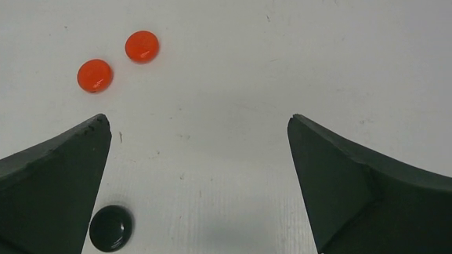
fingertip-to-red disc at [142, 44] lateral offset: Left by 8.4 centimetres.
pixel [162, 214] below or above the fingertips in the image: Below.
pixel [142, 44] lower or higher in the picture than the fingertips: Higher.
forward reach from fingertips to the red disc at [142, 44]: 23.9 centimetres.
